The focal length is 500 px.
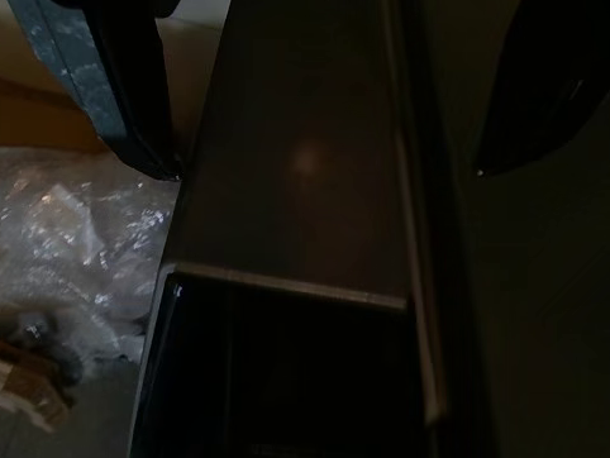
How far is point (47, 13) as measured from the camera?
6.4 centimetres

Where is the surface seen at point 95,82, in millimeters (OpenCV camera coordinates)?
(-31, -22, 74)

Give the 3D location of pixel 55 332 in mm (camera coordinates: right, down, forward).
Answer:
(-450, 186, 882)

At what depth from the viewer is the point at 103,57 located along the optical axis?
0.228 ft

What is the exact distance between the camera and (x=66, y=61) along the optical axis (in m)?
0.071

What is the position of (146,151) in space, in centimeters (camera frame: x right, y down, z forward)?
(-3.1, -1.5, 9.8)

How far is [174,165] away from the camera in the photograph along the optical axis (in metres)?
0.112

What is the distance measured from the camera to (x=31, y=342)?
0.879 m

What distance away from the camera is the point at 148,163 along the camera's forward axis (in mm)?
106

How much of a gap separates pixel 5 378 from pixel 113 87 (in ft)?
3.090

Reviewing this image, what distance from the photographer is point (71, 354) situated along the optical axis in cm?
91.9

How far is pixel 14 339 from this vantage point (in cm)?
87.6

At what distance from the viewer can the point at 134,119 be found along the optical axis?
0.086m
